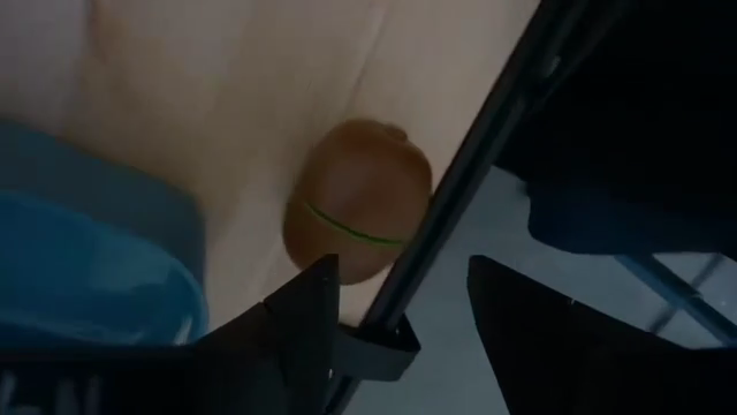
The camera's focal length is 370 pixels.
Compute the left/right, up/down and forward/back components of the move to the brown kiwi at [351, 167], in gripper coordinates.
left: 17 mm, up: 24 mm, forward: 37 mm
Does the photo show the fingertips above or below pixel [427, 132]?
below
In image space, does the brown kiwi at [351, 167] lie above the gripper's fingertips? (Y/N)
Y
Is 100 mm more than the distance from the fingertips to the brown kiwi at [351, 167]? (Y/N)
Y
